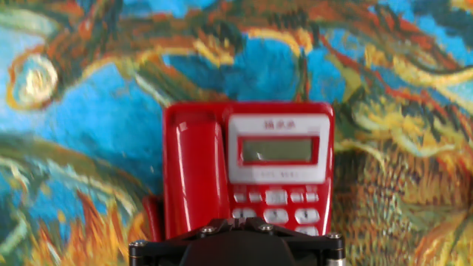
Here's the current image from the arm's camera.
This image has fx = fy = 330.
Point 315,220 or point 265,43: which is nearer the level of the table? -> point 265,43
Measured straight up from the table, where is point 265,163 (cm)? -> 5.4 cm
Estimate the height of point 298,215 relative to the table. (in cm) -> 4.3 cm
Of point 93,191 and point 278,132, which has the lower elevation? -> point 93,191
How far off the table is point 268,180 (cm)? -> 5.1 cm
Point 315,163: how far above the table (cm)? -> 5.4 cm
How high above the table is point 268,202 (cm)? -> 4.6 cm
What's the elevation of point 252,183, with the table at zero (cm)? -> 4.9 cm
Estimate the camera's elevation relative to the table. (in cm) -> 36.7 cm
